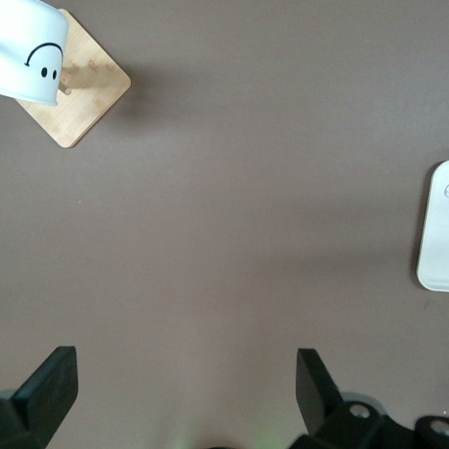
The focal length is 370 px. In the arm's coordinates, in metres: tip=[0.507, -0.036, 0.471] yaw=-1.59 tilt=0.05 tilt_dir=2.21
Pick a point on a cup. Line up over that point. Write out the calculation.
Cup: at (25, 31)
Where the gripper would land: (217, 229)
Gap right in the picture: about -0.151 m
Gap up in the picture: about 0.210 m
Picture right, in the arm's axes = (cos(yaw), sin(yaw)) = (cos(-1.59), sin(-1.59)) = (-0.019, -1.000)
Picture up, in the arm's axes = (-sin(yaw), cos(yaw)) = (1.000, -0.019)
Move = gap right * picture right + gap up * picture up = -0.151 * (-0.019, -1.000) + 0.210 * (1.000, -0.019) = (0.213, 0.147) m
Target = tip + move = (0.507, -0.036) + (0.213, 0.147) = (0.720, 0.111) m
Distance to move = sqrt(0.213^2 + 0.147^2) = 0.259 m
Lined up already (within 0.02 m)? 0.259 >= 0.02, so no
